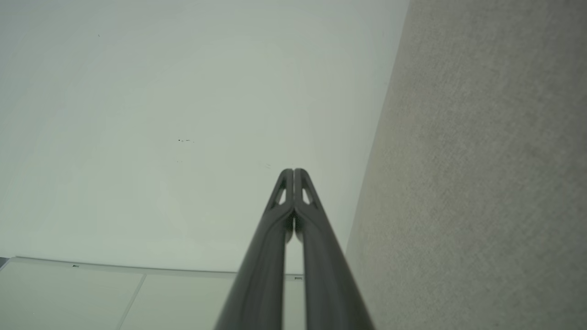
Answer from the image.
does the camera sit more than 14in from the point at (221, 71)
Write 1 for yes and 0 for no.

1

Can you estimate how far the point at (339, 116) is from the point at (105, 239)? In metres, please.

I'd say 1.012m.

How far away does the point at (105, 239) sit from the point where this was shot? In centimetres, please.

Around 86.8cm.

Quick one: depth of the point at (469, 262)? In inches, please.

It's roughly 6.7in from the lens.

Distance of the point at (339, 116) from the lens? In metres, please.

Its depth is about 0.601m.

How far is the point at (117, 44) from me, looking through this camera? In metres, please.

About 0.496m from the camera.

